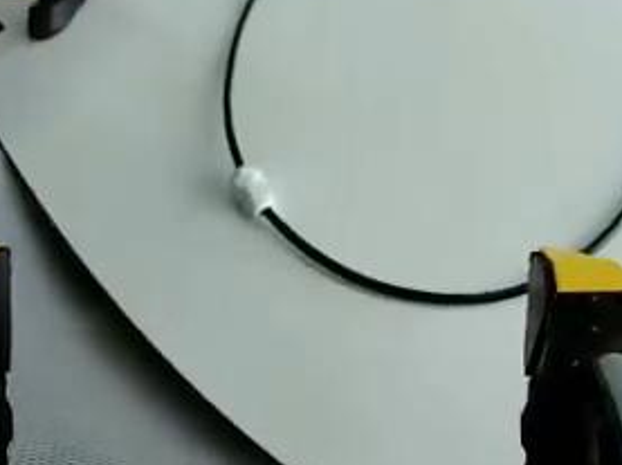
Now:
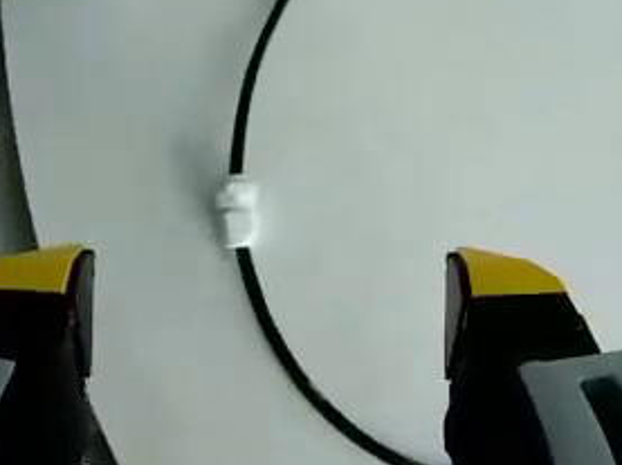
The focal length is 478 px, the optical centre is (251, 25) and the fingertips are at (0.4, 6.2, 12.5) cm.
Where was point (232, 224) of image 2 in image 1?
[253, 198]
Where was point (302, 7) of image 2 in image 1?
[243, 68]
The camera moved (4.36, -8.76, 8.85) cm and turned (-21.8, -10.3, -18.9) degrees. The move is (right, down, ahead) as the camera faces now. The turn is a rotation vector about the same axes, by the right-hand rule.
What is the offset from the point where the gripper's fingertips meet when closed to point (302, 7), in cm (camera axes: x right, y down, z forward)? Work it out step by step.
Match in image 1: (243, 68)
Lens distortion: small
Without the rotation = (243, 68) rotated by (21.8, 10.3, 18.9) degrees = (347, -106)
Shift in y = -106 - 7 = -113 px
Pixels from centre = -106 - 25 = -131 px
Depth = (focal length * move down - pixels from centre * move ahead) / shift = (478 * (-8.76) - (-131) * 8.85) / (-113) = (-4187.28 - (-1159.35)) / (-113) = -3027.93 / (-113) = 26.8 cm
Right of the camera = (x - centre x) * depth / focal length = (302 - 251) * 26.8 / 478 = 2.9 cm
Down from the camera = (y - centre y) * depth / focal length = (7 - 25) * 26.8 / 478 = -1.0 cm
Offset = (right, down, depth) - fingertips = (2.9, -1.0, 26.8) - (0.4, 6.2, 12.5) = (2.5, -7.2, 14.3) cm
Between the fingers? no
